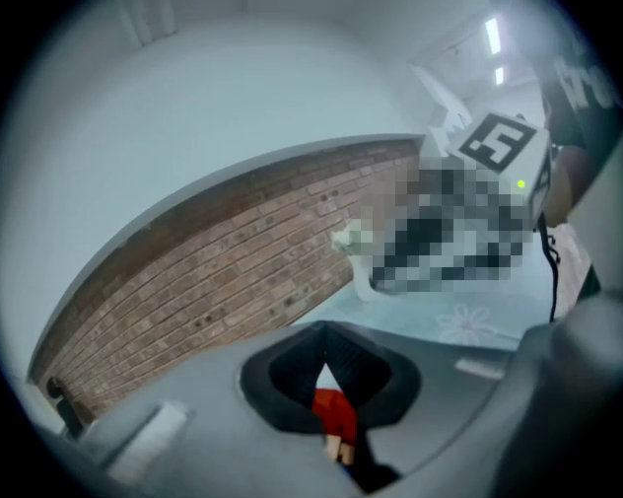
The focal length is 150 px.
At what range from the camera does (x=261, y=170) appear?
0.613 meters

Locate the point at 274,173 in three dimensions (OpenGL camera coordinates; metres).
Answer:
(-0.172, 0.350, -0.635)

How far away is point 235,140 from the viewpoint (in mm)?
447

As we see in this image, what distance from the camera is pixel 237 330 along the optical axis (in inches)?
23.13

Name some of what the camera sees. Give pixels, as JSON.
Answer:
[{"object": "tan block", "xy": [341, 447]}]

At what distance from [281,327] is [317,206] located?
61.6 centimetres

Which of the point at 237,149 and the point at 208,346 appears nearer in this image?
the point at 237,149

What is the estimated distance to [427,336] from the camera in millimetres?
294

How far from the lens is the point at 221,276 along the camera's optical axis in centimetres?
57.0

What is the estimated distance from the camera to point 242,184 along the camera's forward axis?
1.930 feet

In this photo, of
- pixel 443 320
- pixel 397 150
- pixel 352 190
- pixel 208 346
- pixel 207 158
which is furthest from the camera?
pixel 397 150

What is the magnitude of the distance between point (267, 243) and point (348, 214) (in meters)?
0.447

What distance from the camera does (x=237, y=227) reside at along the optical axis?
1.939 ft

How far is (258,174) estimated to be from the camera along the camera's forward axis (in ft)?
2.001

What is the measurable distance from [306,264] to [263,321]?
1.093 feet

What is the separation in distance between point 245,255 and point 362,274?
0.479 m

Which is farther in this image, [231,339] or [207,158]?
[231,339]

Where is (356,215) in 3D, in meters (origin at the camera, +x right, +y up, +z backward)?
(0.250, 0.188, -0.798)
